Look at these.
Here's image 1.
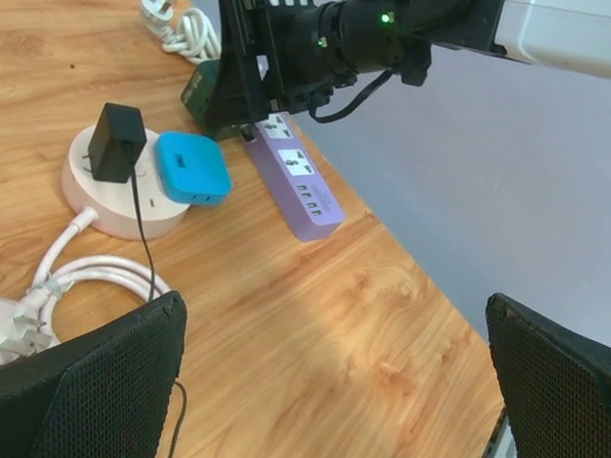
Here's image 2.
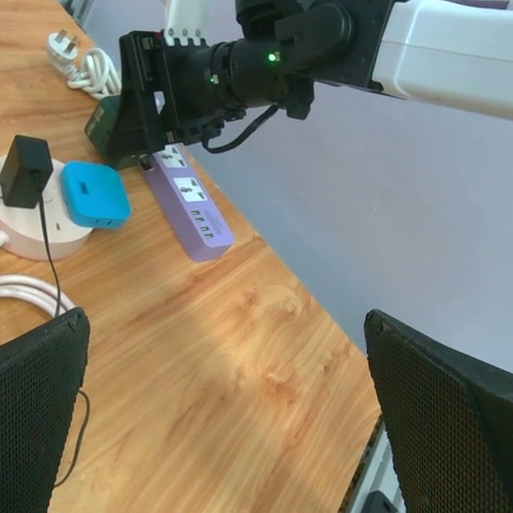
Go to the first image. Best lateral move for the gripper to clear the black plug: right.
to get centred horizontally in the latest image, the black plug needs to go right.
